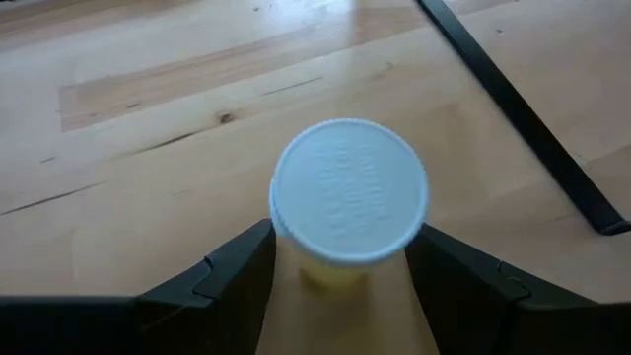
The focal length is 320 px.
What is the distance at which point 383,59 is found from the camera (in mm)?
147

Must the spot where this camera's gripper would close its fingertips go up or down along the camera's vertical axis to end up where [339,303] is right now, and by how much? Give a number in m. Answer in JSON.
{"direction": "down", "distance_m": 0.021}

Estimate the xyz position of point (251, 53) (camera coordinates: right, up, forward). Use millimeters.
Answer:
(-31, 60, 150)

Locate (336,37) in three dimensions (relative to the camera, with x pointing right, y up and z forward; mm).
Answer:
(9, 68, 153)

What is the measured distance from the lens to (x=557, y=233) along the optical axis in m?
0.11

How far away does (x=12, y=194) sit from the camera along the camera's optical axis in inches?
4.82

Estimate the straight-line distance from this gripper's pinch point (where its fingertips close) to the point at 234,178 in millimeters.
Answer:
49

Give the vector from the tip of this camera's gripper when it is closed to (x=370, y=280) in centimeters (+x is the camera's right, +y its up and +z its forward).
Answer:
(0.8, -1.5, -0.1)

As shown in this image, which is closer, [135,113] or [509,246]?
[509,246]

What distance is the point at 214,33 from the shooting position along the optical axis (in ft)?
0.51

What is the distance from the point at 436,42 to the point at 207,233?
133 mm

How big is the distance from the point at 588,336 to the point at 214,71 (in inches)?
5.94

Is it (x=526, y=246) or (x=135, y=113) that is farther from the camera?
(x=135, y=113)

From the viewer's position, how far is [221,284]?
62 millimetres

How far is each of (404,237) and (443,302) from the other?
25mm

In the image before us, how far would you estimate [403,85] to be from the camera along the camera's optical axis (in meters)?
0.14

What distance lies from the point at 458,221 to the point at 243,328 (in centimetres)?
8.4

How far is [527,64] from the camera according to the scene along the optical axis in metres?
0.14

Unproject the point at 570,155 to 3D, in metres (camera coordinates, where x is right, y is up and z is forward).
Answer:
(0.101, 0.010, 0.127)

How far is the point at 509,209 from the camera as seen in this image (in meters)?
0.12

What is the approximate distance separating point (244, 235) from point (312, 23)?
116mm

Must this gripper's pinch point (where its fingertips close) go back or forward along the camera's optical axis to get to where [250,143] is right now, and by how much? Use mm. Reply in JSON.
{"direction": "forward", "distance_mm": 21}

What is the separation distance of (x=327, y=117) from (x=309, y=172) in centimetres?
6.3

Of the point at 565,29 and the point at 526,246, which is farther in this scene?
the point at 565,29

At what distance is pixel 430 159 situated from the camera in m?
0.13
